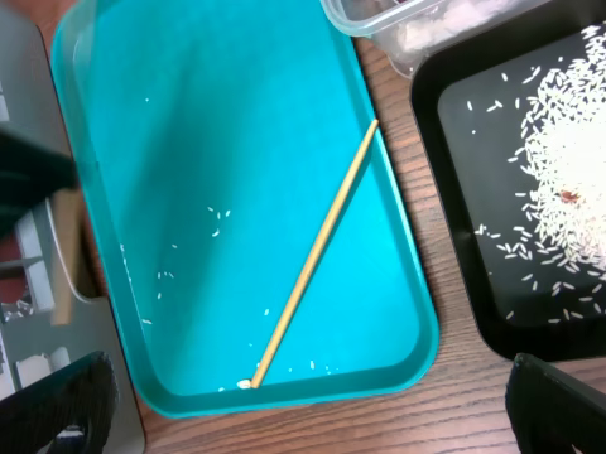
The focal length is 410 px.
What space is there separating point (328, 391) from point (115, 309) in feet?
0.760

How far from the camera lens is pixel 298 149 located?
32.1cm

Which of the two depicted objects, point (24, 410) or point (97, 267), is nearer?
point (24, 410)

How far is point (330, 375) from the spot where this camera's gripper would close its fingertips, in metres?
0.244

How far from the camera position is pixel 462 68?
0.254 meters

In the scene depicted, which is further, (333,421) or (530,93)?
(333,421)

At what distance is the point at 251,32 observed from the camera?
13.08 inches

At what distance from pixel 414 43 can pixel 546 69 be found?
0.267ft

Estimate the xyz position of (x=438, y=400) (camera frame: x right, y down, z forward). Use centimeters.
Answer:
(9.7, 12.4, 29.0)

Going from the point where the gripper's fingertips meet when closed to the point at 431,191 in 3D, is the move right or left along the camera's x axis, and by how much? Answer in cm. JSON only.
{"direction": "right", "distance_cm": 8.7}

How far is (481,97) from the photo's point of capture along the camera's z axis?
0.856ft

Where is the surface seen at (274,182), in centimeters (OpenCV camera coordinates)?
(-2.3, -3.6, 33.2)

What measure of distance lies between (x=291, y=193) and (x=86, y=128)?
0.817ft

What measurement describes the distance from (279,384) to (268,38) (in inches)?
11.16

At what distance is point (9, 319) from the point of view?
1.165 feet

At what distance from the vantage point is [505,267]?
26.2cm

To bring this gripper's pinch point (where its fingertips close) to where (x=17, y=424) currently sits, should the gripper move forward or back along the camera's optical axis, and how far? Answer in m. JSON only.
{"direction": "back", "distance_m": 0.029}

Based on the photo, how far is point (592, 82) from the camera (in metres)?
0.234

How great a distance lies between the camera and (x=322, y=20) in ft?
1.002

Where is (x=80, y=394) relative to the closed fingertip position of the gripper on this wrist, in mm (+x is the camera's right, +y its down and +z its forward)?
(-46, -1, -13)

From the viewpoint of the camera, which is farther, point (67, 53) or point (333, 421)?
point (67, 53)

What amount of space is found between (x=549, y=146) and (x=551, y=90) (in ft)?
0.112

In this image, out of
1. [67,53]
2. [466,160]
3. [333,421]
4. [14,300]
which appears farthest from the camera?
[67,53]

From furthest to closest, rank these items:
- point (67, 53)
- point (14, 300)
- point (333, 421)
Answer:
point (67, 53), point (14, 300), point (333, 421)

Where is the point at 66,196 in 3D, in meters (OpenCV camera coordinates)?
(-0.250, -0.033, 0.434)

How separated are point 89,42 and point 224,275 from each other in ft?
0.918

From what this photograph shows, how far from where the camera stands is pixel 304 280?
324 mm
